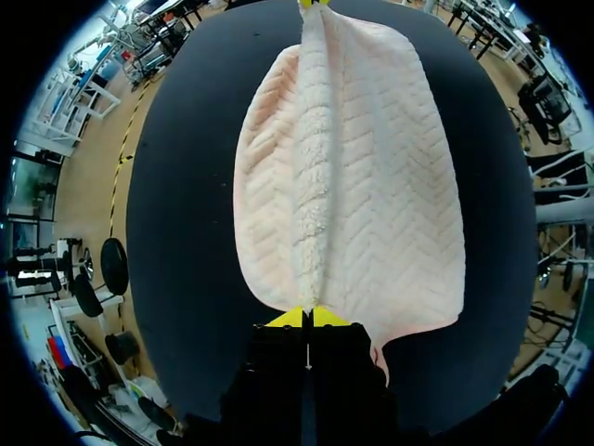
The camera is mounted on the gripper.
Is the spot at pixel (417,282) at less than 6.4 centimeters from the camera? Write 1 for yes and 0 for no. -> 0
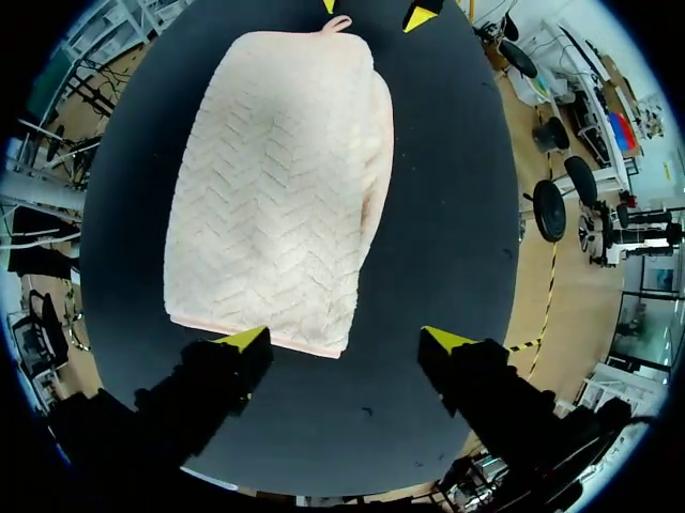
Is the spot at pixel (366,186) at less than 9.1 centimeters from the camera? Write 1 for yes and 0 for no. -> 0
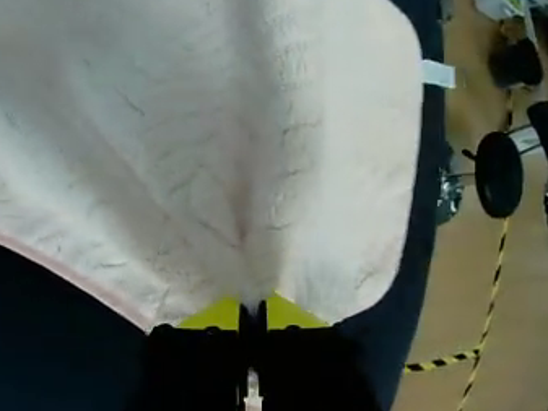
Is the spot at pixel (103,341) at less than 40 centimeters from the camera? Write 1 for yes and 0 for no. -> 1
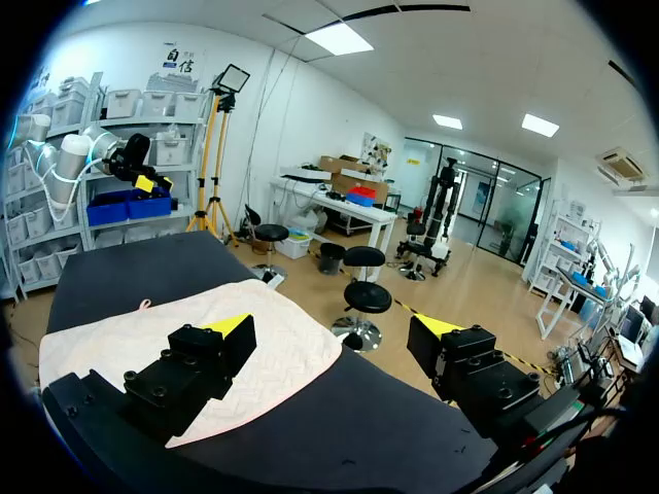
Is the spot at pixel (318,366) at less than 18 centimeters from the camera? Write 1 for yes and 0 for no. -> 0
